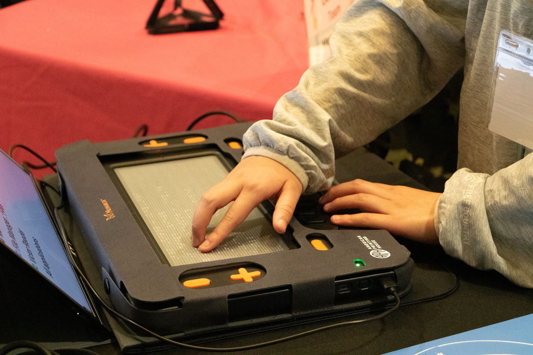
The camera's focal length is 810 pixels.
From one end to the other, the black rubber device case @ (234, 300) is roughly 32.5 centimeters.
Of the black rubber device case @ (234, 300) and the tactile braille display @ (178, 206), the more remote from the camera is the tactile braille display.
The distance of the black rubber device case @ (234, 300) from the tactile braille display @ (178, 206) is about 16.5 centimeters.
